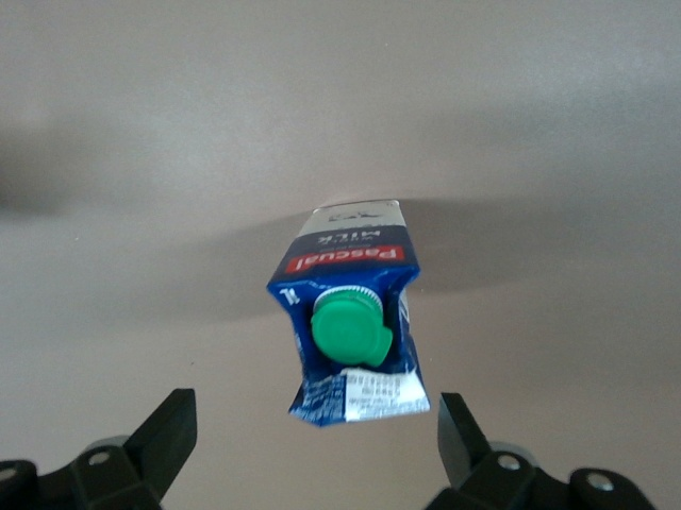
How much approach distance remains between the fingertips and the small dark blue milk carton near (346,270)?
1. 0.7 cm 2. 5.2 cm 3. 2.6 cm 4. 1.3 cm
3.
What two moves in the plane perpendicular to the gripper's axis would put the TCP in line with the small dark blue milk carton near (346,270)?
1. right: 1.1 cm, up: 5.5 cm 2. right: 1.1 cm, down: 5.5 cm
1.
